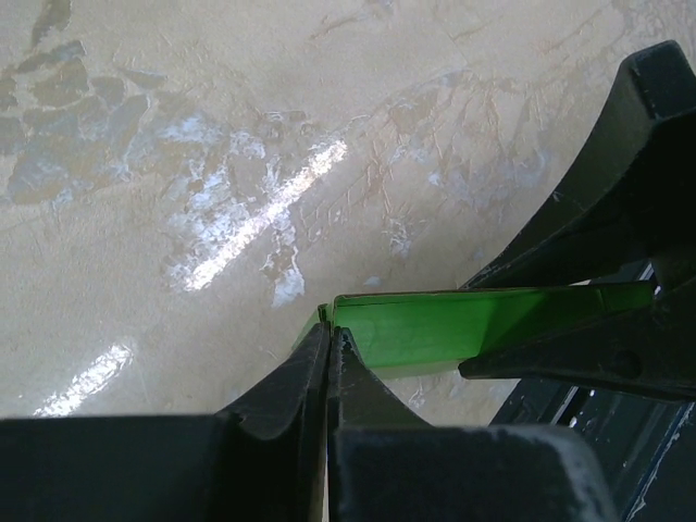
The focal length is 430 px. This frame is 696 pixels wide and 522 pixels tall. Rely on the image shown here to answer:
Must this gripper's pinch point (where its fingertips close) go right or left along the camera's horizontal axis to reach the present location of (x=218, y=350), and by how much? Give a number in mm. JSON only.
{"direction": "left", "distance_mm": 62}

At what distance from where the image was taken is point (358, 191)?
0.248m

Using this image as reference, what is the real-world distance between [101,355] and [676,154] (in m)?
0.235

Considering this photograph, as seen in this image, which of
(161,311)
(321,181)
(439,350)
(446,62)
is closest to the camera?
(439,350)

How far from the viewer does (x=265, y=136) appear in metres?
0.239

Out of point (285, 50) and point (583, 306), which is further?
point (285, 50)

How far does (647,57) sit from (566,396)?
22.4 centimetres

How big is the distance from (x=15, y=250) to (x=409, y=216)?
204mm

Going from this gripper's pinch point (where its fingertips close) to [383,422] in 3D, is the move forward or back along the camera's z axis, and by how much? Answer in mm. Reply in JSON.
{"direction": "back", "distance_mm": 77}

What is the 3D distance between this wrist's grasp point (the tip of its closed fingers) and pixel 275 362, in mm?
87

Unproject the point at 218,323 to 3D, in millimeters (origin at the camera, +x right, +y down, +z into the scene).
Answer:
(-71, 30, 219)

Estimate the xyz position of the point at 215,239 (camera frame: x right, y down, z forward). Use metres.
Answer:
(-0.074, -0.013, 0.225)

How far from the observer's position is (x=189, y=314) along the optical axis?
21.6 cm

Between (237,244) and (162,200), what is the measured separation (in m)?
0.044

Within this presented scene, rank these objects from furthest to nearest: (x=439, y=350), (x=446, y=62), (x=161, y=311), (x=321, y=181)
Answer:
(x=446, y=62), (x=321, y=181), (x=161, y=311), (x=439, y=350)

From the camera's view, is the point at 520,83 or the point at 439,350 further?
the point at 520,83

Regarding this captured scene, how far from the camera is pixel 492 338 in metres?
0.162

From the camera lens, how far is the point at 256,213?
23.2 centimetres

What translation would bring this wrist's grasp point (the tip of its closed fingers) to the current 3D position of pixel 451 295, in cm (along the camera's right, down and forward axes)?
(4.4, -1.3, 0.9)

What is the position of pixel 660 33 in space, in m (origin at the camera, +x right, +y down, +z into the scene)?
(0.240, -0.182, 0.330)

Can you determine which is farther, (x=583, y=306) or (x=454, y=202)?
(x=454, y=202)

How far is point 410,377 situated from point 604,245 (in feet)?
0.436

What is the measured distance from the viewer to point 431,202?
0.259 m

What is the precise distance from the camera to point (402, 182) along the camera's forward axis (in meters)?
0.256

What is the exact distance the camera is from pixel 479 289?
0.541 ft

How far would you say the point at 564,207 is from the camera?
0.426ft

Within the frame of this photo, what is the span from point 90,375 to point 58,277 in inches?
1.97
